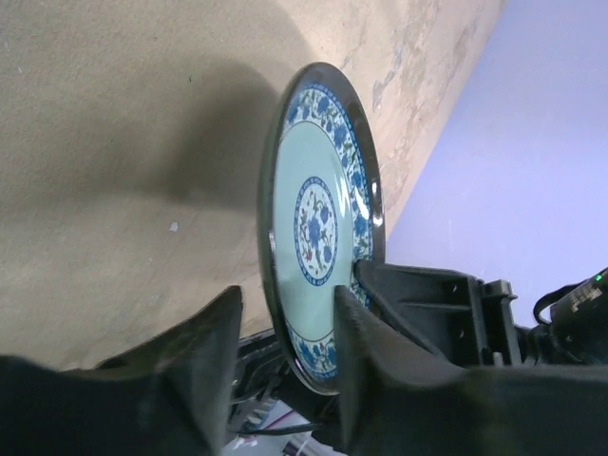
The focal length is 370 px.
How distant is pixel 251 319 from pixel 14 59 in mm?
258

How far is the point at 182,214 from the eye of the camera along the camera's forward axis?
0.189 metres

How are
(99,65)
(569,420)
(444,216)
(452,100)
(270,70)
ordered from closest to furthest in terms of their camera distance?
(569,420) < (99,65) < (270,70) < (452,100) < (444,216)

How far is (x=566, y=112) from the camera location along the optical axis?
1.991ft

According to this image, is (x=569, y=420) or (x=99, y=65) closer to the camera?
(x=569, y=420)

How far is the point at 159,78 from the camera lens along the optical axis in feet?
0.466

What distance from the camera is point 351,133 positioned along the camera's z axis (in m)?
0.210

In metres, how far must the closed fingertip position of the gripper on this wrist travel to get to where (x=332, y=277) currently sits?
0.058

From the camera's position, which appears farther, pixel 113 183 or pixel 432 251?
pixel 432 251

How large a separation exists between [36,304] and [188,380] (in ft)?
0.356

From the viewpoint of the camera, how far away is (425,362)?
0.240 ft

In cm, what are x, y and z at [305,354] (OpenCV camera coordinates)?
(-0.1, 4.9, 14.7)

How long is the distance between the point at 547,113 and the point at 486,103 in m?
0.098

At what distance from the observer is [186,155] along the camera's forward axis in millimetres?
173

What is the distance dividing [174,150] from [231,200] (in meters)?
0.059

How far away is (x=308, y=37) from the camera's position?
0.686ft

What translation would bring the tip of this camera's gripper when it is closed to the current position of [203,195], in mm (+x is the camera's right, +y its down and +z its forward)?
(-47, -44, 48)

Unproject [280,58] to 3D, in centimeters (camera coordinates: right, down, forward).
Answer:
(-1.5, -9.3, 19.7)

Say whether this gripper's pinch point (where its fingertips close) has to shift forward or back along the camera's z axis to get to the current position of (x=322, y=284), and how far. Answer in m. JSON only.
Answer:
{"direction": "forward", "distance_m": 0.043}

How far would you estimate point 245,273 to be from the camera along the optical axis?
0.276 m

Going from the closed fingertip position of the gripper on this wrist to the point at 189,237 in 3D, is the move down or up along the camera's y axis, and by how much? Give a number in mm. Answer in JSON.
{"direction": "up", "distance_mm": 22}

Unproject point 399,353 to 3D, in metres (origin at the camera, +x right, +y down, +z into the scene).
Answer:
(0.020, 0.027, 0.080)

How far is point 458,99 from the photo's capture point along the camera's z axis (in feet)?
2.113

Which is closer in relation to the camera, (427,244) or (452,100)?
(452,100)

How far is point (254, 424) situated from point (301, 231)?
0.376m

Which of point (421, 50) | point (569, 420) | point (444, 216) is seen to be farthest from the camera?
point (444, 216)

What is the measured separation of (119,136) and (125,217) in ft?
0.121
